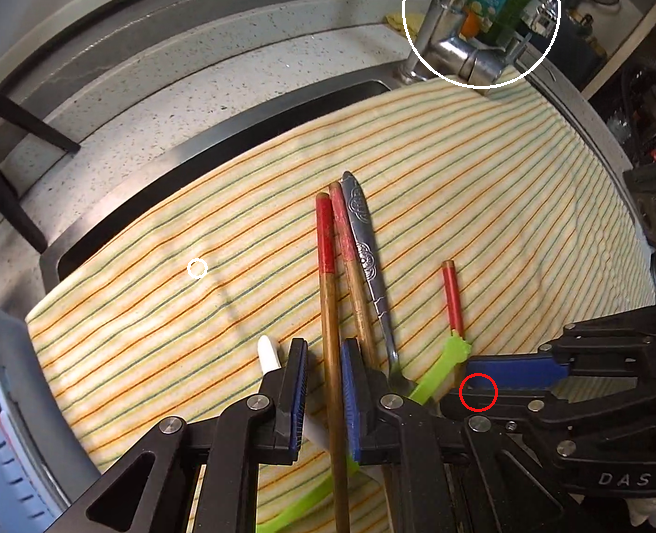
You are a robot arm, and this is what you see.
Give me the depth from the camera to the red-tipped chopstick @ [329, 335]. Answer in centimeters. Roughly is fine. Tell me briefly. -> Roughly 13 cm from the viewpoint.
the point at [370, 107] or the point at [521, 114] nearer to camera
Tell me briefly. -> The point at [370, 107], by the look of it.
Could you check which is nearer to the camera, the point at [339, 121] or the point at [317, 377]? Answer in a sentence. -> The point at [317, 377] sits closer.
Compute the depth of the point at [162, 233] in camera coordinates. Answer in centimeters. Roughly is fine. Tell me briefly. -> Depth: 13 cm.
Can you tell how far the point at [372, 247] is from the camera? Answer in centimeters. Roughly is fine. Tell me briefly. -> 15 cm from the camera.
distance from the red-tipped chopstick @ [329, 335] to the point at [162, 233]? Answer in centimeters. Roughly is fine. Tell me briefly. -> Best guess: 10 cm.
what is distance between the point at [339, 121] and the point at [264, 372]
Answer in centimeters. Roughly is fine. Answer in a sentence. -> That's roughly 15 cm.
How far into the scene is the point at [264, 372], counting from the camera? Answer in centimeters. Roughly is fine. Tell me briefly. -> Somewhere near 12 cm.
